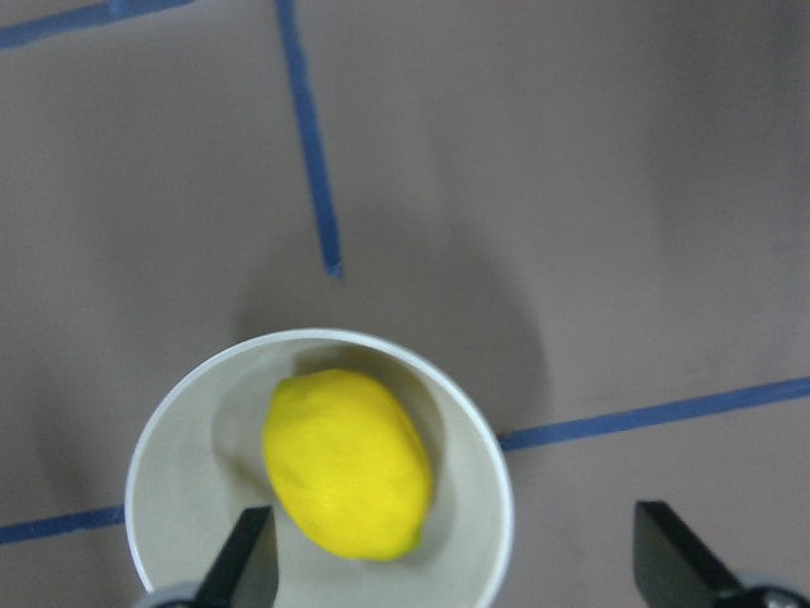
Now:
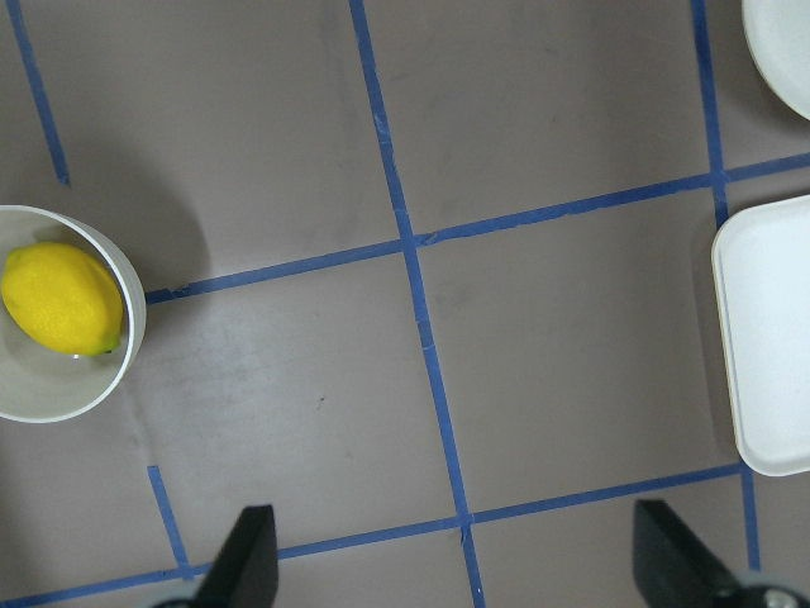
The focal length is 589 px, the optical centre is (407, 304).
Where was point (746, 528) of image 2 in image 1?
out of view
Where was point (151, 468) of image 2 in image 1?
out of view
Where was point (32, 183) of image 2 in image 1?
[285, 273]
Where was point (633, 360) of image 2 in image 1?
out of view
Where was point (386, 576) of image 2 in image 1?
out of view
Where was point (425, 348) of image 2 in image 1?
out of view
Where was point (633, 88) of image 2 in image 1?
out of view
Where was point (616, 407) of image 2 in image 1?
out of view
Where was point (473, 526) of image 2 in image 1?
out of view
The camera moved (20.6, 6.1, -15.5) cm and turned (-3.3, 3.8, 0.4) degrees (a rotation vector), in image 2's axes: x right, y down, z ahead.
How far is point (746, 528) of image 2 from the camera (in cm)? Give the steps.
Same point in image 1: out of view, so can't triangulate
Estimated depth ≈ 50.1 cm
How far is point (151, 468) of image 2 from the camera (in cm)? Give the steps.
Same point in image 1: out of view, so can't triangulate
Estimated depth ≈ 49.6 cm
